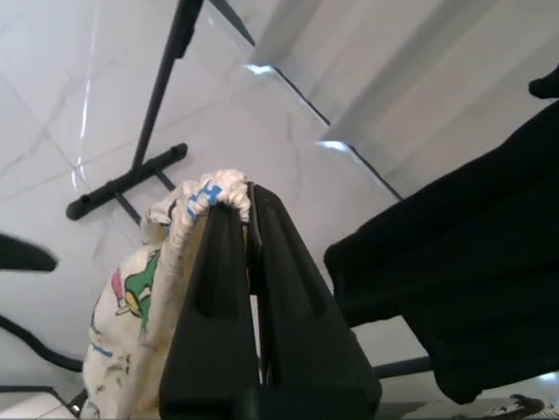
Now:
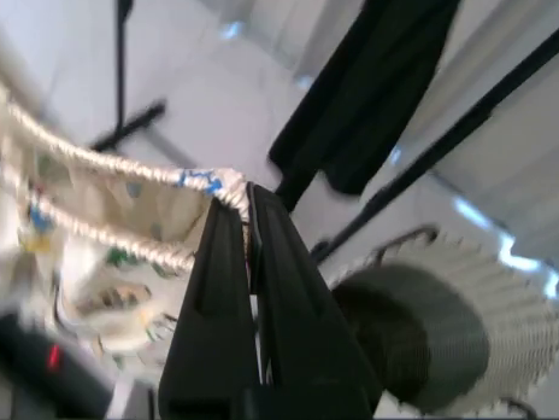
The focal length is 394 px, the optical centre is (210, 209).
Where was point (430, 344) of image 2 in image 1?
out of view
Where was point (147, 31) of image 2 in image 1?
hidden
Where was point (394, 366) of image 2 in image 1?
out of view
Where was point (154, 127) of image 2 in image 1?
[166, 175]
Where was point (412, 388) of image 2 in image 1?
out of view
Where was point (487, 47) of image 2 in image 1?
hidden
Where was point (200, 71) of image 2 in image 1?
[225, 116]
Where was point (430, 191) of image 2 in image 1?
hidden
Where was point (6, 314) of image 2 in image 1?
out of view
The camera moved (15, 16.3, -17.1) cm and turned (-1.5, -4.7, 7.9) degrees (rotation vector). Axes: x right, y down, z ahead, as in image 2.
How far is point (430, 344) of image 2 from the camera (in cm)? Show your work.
Match in image 1: out of view, so can't triangulate
Depth ≈ 97.2 cm
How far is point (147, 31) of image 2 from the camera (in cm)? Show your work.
Match in image 1: hidden, so can't triangulate
Depth ≈ 154.6 cm
